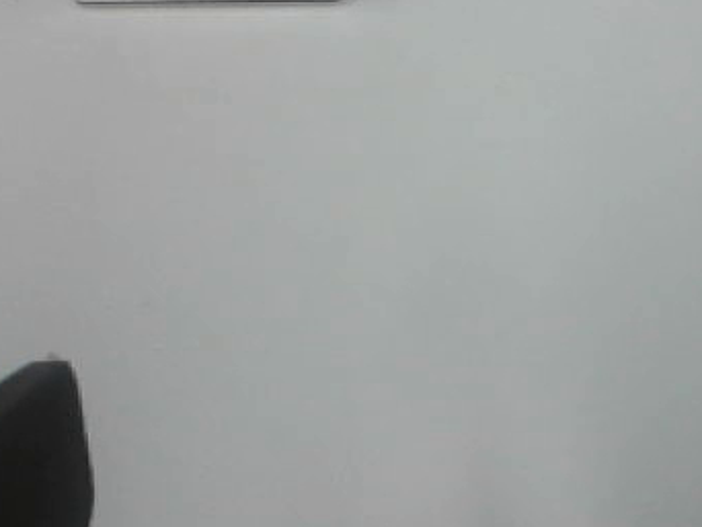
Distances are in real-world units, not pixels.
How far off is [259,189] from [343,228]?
0.120ft

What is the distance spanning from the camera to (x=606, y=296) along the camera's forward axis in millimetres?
365

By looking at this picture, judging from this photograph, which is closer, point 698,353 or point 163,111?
point 698,353

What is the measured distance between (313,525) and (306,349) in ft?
0.192

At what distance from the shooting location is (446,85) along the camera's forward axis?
16.30 inches

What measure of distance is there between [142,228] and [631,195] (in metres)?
0.183

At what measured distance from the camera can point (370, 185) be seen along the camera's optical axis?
39.2 centimetres

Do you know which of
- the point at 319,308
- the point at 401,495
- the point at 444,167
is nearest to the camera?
the point at 401,495

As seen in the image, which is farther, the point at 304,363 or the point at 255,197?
the point at 255,197

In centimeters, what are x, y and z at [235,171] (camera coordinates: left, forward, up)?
(4.4, 39.7, 3.5)

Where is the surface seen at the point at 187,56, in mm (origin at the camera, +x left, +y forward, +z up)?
(67, 426, 85)

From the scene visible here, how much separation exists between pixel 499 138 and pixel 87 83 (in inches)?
6.56

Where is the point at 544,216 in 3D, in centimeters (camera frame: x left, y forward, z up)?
(-7.3, 38.1, 1.7)

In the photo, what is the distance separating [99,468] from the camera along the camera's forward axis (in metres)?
0.344

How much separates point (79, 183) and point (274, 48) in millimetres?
95

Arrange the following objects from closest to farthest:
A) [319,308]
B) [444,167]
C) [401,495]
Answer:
[401,495] < [319,308] < [444,167]

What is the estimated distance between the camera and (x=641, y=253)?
372 millimetres

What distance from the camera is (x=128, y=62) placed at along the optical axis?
42.6cm

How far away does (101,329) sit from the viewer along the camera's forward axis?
0.368 m

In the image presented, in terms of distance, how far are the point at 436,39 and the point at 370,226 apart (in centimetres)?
9.6

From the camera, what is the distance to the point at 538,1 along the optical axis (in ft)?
1.427

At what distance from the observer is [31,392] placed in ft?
0.368

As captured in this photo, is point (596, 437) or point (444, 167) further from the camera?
point (444, 167)
